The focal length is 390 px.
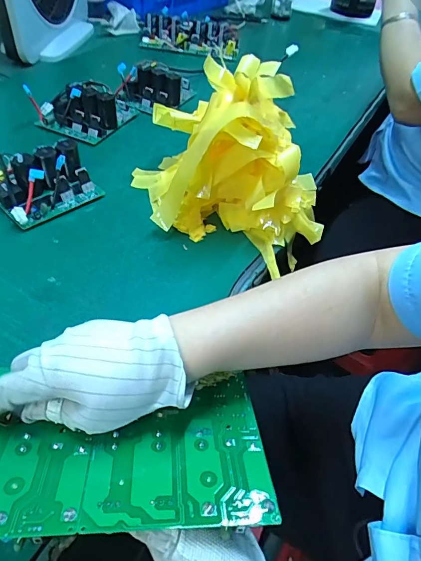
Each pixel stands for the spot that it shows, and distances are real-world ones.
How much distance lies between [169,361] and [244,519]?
0.107 m

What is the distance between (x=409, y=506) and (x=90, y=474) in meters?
0.268

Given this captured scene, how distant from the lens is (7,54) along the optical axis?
80.9cm

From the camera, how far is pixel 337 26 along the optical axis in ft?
4.355

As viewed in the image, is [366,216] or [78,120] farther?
[366,216]

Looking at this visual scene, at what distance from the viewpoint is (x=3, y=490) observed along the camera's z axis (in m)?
0.239

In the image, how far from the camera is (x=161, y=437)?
0.928 ft

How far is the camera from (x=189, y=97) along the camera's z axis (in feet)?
2.611

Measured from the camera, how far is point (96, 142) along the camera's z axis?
2.106 ft

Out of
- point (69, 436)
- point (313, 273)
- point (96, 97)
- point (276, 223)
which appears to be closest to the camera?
point (69, 436)

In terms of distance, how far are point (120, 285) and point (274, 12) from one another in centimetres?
134.3

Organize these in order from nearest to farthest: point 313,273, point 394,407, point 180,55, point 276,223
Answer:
point 313,273 → point 394,407 → point 276,223 → point 180,55

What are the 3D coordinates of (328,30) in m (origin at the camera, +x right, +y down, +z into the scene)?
(0.392, -0.827, 1.292)

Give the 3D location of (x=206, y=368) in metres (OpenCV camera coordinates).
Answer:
(-0.003, 0.064, 0.284)

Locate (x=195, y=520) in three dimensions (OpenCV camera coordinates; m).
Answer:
(-0.009, 0.145, 0.235)

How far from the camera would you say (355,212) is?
2.877 feet

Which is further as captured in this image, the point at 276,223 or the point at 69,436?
the point at 276,223

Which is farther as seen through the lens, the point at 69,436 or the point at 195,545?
the point at 69,436

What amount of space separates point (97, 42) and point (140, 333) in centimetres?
100.2

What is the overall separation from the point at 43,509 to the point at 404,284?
11.53 inches

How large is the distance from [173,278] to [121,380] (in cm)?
21.3

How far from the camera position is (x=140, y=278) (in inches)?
17.78

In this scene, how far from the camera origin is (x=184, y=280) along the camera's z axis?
0.459m
